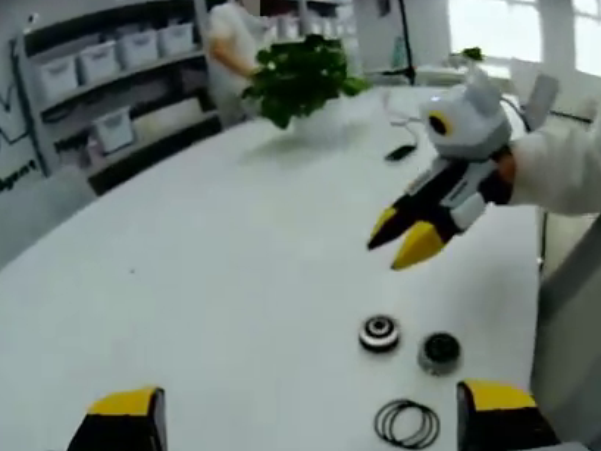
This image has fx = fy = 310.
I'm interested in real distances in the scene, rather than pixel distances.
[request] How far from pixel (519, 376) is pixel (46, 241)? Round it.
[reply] 110 cm.
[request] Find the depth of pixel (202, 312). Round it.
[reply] 38 cm.
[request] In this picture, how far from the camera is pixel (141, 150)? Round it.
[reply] 236 cm.
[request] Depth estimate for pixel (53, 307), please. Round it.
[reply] 43 cm.
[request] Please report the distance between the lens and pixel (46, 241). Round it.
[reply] 72 cm.
